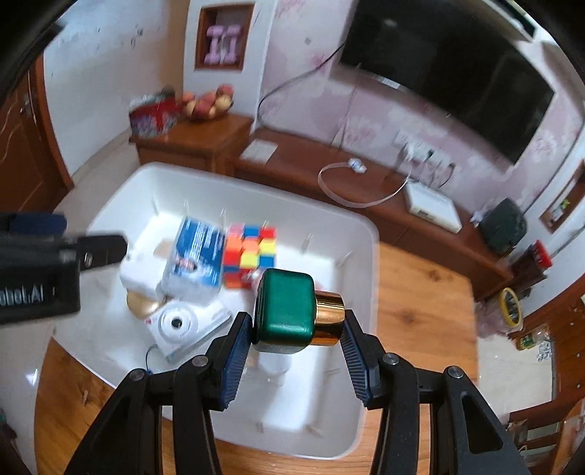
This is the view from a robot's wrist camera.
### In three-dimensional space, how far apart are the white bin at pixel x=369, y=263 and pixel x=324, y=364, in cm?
approximately 11.9 cm

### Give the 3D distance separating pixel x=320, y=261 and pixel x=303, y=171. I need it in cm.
approximately 69.3 cm

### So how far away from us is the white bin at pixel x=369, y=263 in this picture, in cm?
approximately 22.0 cm

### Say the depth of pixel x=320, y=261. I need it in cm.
approximately 30.2 cm

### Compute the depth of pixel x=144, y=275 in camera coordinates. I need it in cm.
approximately 19.6 cm

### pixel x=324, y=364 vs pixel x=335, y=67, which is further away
pixel x=335, y=67

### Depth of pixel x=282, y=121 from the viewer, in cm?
approximately 103.9 cm

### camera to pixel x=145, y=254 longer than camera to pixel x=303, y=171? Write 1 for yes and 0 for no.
0

